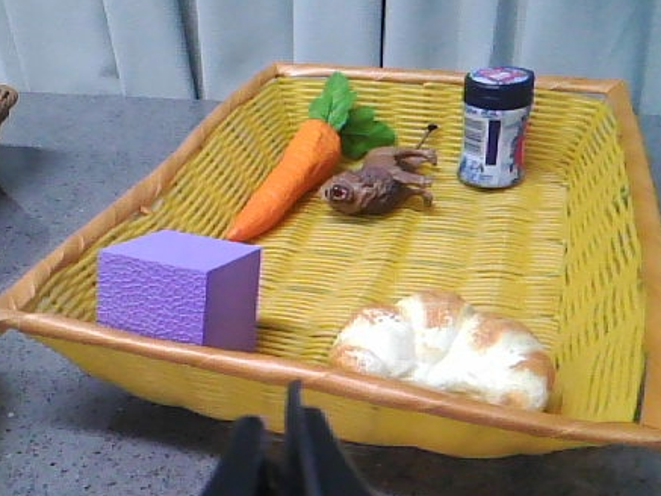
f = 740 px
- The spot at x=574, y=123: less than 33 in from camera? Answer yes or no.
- Yes.
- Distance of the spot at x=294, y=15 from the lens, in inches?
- 28.1 in.
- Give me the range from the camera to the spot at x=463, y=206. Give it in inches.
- 21.5 in.
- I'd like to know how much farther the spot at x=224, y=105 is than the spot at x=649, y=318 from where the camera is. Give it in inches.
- 9.1 in.
